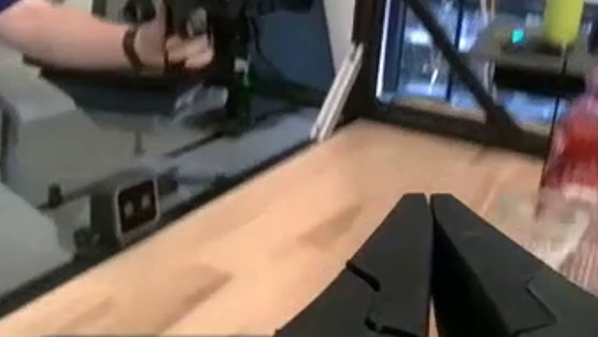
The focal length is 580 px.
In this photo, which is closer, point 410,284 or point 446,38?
point 410,284

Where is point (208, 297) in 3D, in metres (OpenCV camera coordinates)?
(-0.062, 0.091, 0.433)

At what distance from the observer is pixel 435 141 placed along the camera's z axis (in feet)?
2.53

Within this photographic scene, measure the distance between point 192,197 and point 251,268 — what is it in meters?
0.13

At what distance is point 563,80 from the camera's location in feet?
3.32

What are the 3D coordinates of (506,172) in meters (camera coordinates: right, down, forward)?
(0.253, 0.006, 0.679)

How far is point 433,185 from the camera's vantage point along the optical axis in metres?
0.64

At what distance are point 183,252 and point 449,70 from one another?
0.47 metres

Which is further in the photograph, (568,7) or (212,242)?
(568,7)

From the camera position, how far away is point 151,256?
1.579ft

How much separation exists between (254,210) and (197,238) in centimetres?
7.1

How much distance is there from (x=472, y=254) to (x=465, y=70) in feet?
2.36

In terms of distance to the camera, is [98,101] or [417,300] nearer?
[417,300]

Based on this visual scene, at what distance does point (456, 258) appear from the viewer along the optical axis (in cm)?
8.0

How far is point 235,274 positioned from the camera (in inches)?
18.11

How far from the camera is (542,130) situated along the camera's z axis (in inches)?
30.84

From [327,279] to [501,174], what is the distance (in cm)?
31.6

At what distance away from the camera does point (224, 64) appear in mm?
936

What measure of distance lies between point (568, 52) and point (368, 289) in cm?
119.6

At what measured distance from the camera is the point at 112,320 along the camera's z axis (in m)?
0.41

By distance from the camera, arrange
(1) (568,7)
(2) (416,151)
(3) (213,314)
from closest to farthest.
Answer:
(3) (213,314) → (2) (416,151) → (1) (568,7)

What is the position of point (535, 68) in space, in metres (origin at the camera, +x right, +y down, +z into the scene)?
(0.446, -0.188, 1.033)

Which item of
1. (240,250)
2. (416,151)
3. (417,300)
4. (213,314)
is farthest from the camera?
(416,151)
